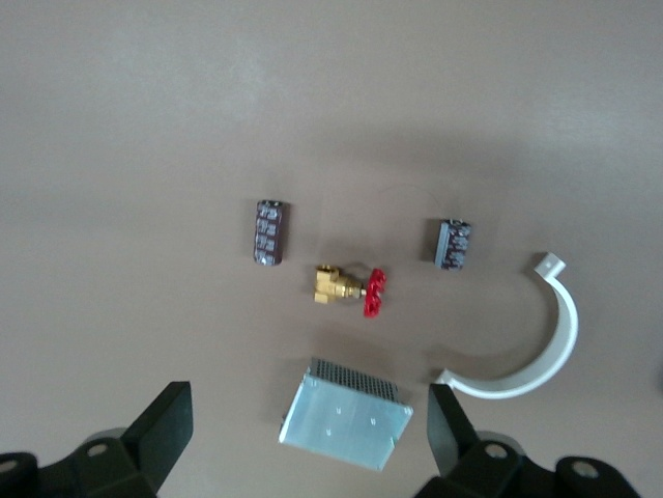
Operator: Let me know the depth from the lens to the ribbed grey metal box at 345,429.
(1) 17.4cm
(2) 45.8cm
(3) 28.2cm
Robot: 2
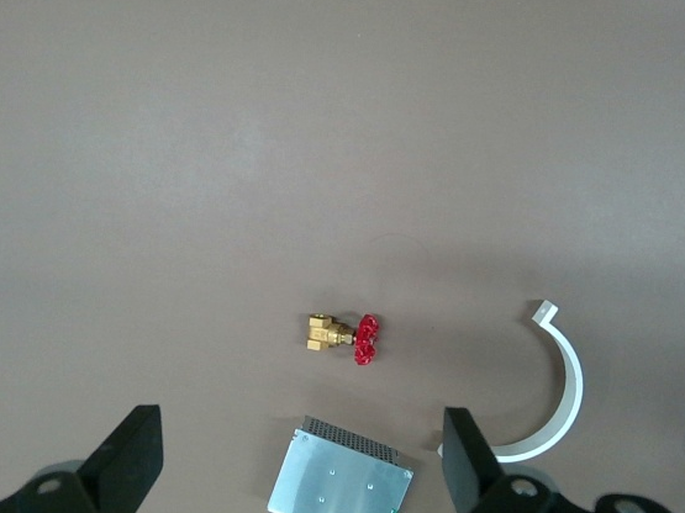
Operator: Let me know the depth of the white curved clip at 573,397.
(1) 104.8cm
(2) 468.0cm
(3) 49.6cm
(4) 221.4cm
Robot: 3
